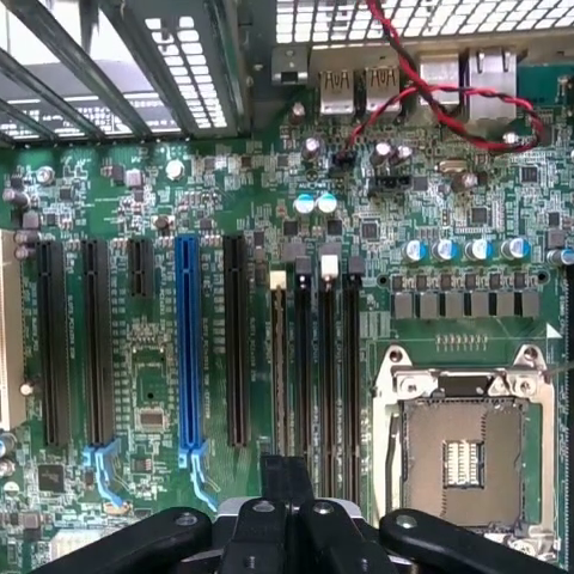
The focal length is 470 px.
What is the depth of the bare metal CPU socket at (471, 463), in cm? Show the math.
True span: about 4.8 cm
Edges: (404, 463), (519, 463)
Span in the image = 519 - 404 = 115 px
Distance = focal length * true span / span in the image = 470 * 4.8 / 115 = 19.6 cm
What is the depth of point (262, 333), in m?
0.206
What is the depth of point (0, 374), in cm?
19.8
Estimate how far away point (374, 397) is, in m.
0.200
